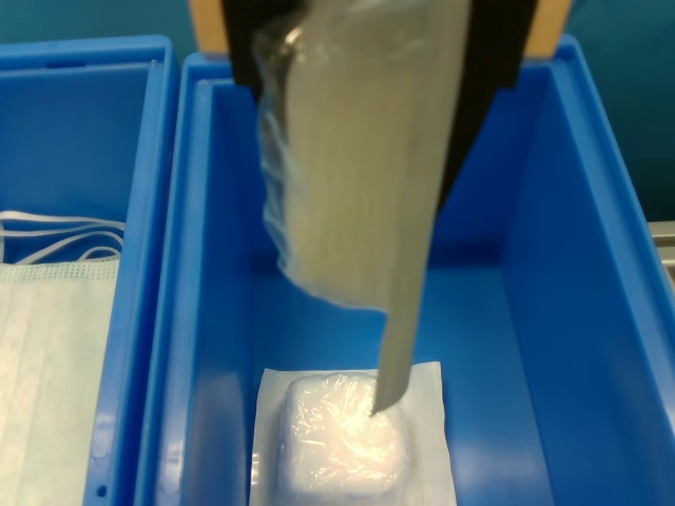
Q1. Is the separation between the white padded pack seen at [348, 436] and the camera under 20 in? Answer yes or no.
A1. Yes

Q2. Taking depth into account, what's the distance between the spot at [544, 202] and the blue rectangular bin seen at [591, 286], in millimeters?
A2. About 49 mm

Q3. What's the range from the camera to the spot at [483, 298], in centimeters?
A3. About 31.7 cm

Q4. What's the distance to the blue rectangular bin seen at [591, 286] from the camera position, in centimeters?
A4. About 22.0 cm

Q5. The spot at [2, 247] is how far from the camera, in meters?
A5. About 0.305 m

